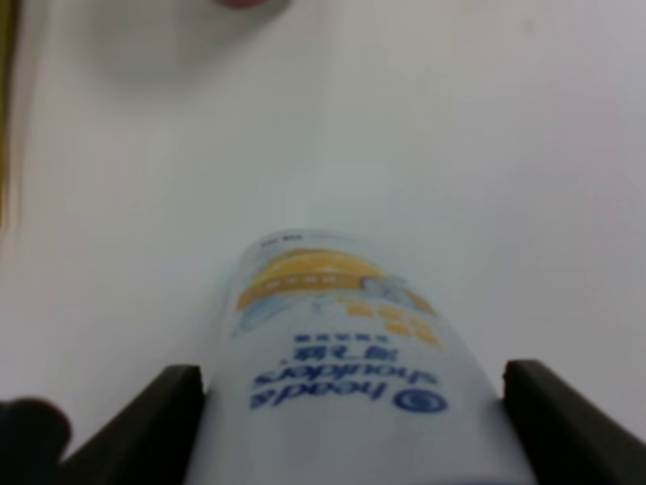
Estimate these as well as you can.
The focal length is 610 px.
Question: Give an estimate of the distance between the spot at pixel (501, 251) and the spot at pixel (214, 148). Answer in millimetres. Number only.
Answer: 128

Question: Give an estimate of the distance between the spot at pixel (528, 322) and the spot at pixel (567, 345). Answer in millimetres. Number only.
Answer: 19

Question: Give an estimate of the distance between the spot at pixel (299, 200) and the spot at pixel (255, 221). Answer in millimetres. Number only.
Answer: 20

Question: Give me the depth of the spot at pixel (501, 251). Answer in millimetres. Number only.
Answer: 265

